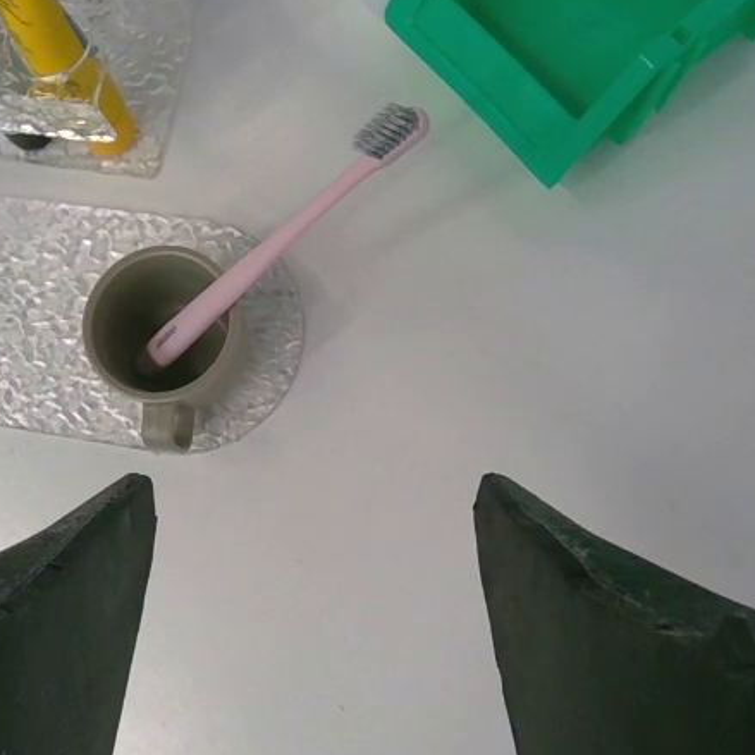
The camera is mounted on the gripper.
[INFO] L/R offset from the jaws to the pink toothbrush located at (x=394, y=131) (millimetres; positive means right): +24
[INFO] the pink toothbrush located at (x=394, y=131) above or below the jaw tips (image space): above
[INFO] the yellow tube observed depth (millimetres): 310
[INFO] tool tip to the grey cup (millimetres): 198
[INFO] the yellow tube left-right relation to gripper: left
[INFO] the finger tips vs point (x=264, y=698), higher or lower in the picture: higher
